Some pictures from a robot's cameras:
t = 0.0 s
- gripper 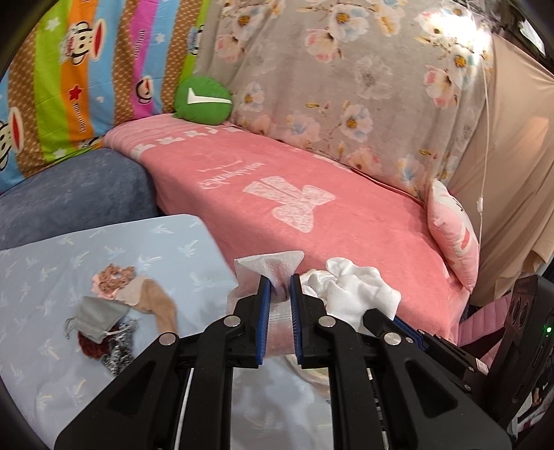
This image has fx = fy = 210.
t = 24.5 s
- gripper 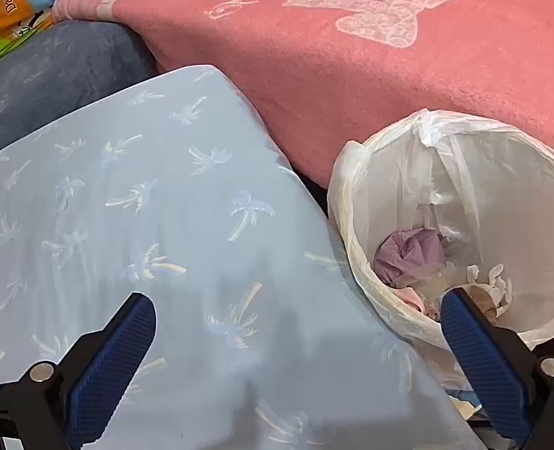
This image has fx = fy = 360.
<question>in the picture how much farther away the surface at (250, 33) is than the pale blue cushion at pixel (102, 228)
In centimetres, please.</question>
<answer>about 13.0 cm</answer>
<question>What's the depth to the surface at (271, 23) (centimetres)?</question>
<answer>about 43.5 cm</answer>
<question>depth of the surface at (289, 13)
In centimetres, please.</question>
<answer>about 43.6 cm</answer>
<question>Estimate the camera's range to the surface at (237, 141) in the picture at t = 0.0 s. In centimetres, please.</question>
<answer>about 88.0 cm</answer>
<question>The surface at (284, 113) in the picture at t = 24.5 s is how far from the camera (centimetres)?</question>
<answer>about 51.4 cm</answer>
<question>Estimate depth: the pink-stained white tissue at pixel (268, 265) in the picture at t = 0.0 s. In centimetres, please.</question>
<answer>about 12.7 cm</answer>
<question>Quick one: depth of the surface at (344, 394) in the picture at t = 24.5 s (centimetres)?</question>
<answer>about 21.5 cm</answer>
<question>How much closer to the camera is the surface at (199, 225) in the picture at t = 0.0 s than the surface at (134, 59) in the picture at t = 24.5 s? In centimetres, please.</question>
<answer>23.4 cm</answer>
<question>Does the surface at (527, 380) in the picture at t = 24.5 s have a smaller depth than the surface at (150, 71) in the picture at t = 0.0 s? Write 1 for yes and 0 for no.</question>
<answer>1</answer>
